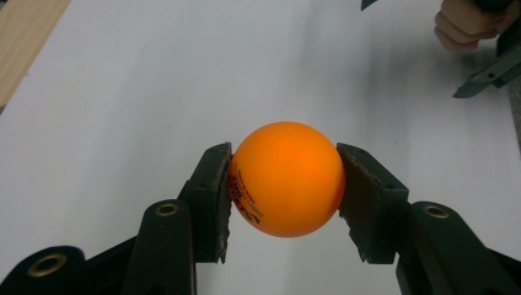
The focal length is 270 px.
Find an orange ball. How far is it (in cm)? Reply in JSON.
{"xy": [286, 169], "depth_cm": 7.1}
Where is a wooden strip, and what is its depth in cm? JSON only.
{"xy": [30, 16], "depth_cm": 33.5}
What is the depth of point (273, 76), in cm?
28.7
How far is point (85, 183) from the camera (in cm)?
24.1
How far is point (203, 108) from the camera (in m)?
0.27
